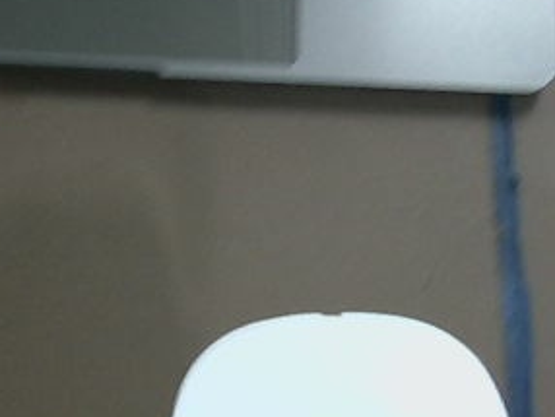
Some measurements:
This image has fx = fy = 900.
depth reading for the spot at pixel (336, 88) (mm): 278
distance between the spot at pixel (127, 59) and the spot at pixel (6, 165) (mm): 48
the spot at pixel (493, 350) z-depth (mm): 275
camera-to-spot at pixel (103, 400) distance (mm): 263
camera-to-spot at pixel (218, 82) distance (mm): 276
